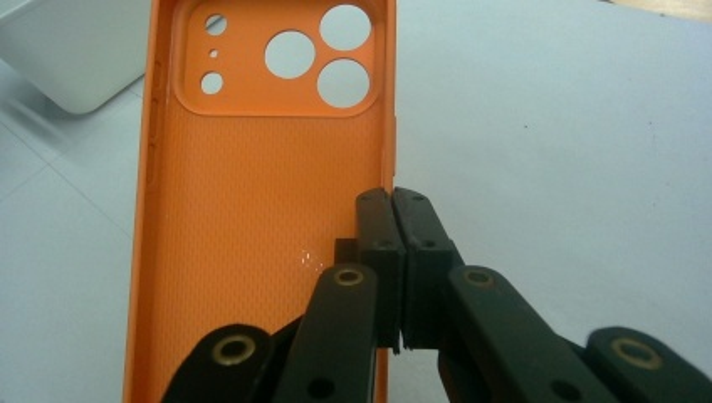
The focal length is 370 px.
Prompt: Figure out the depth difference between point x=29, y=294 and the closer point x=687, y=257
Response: 41 mm farther.

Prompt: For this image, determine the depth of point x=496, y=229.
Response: Around 222 mm.

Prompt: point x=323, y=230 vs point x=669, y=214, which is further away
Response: point x=669, y=214

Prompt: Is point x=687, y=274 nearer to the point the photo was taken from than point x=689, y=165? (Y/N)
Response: Y.

